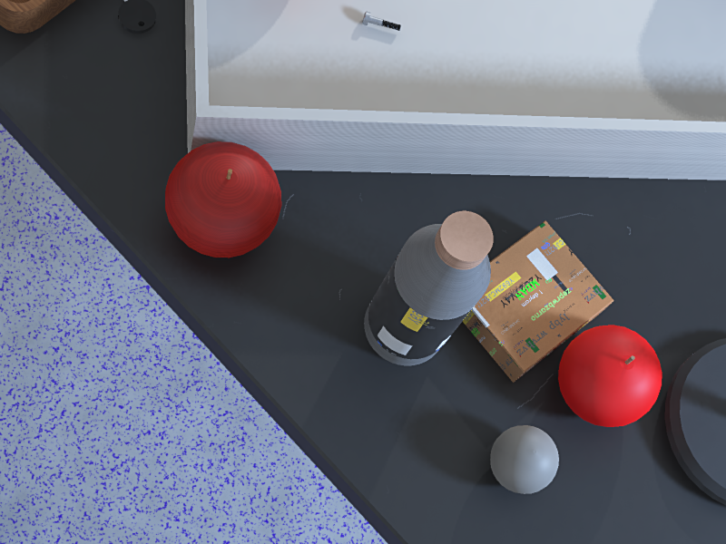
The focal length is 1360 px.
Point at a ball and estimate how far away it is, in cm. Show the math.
Position in the image: (524, 459)
Endpoints: (500, 435), (548, 483)
Apparent size = sqrt((548 - 500)^2 + (483 - 435)^2) = 68 px
Real size: about 4.1 cm
Depth = focal length * real size / apparent size = 1360 * 4.1 / 68 = 82.0 cm
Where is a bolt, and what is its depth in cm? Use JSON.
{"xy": [379, 22], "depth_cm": 95.7}
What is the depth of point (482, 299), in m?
0.881
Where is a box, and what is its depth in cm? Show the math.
Position in the image: (534, 301)
Endpoints: (480, 341), (578, 259)
Apparent size = sqrt((578 - 480)^2 + (341 - 259)^2) = 128 px
Real size: about 8.7 cm
Depth = focal length * real size / apparent size = 1360 * 8.7 / 128 = 92.4 cm
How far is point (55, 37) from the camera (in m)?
0.917
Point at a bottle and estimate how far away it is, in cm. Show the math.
Position in the image: (430, 288)
Endpoints: (395, 260), (467, 314)
Apparent size = sqrt((467 - 395)^2 + (314 - 260)^2) = 90 px
Real size: about 5.3 cm
Depth = focal length * real size / apparent size = 1360 * 5.3 / 90 = 80.1 cm
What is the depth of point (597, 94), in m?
0.978
